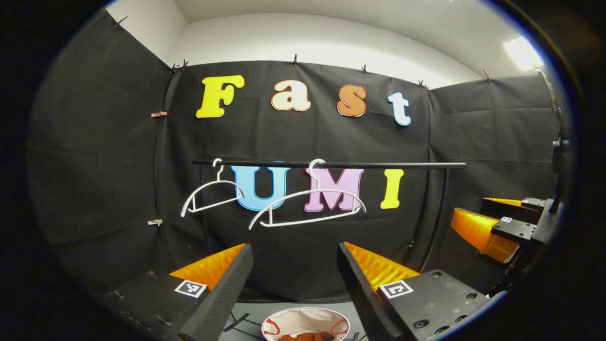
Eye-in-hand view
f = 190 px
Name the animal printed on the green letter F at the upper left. The F is yellow, with no animal on it.
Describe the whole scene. A wide-angle view shows a black fabric backdrop with colorful letters spelling "Fast UMI". Two white hangers hang from a dark horizontal rail in front of it. Gripper fingers with orange parts reach in from the bottom, another orange and black device is at the right, and a round white and red container sits at the bottom center.
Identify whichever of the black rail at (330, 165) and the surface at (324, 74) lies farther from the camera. The surface at (324, 74).
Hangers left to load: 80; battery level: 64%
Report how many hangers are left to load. 80 hangers.
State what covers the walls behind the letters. Black fabric.
